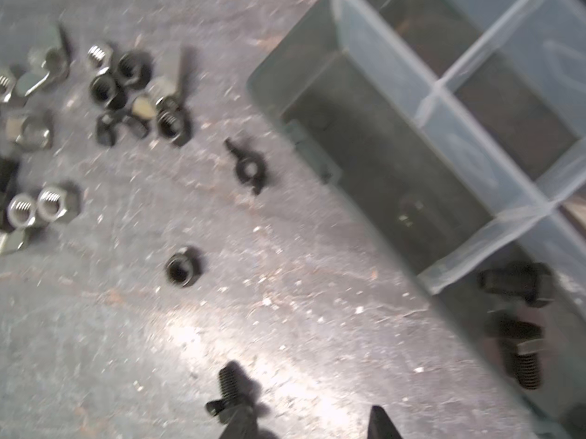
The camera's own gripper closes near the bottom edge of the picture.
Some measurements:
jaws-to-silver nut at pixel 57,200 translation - left: 20 cm, up: 2 cm, forward: 17 cm
